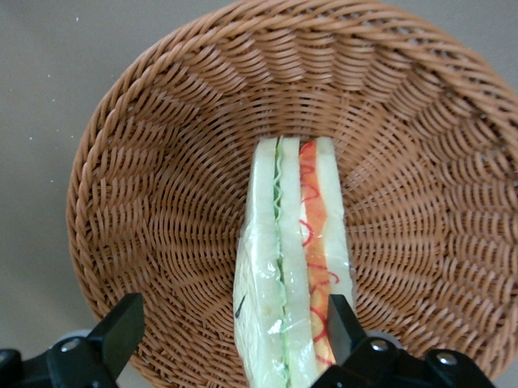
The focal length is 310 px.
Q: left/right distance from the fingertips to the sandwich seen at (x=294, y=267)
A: 2.8 cm right
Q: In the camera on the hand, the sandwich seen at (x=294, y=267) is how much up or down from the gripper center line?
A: 1.9 cm up
